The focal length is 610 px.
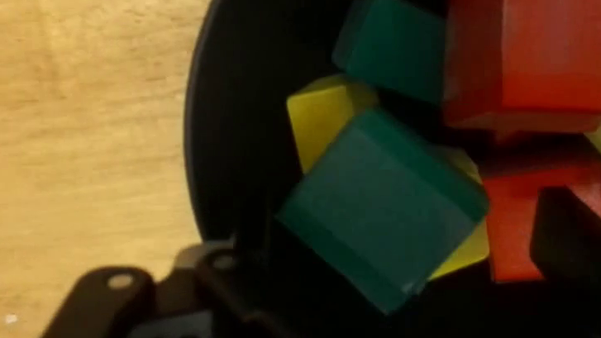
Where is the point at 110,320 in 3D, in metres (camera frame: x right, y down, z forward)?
(-0.031, 0.025, 0.100)

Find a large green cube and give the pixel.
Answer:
[384,208]

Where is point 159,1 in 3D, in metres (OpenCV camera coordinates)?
(-0.049, -0.058, 0.208)

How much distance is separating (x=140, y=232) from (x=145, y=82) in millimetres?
58

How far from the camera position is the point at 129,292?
0.107 meters

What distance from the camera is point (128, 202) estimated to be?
0.756 feet

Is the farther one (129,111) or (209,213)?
(129,111)

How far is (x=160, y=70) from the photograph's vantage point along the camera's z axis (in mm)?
215

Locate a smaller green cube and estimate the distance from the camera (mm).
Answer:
(394,46), 169 mm

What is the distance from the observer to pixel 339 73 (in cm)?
20.3

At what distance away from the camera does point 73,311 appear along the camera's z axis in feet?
0.336

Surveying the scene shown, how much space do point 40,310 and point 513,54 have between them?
0.207 meters

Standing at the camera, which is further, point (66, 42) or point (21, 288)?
point (21, 288)

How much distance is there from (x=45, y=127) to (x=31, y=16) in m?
0.040

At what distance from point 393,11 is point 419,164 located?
46mm

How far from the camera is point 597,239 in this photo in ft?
0.444

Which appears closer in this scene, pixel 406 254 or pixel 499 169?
pixel 406 254

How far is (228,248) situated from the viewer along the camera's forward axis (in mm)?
125

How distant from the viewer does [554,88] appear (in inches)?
5.24
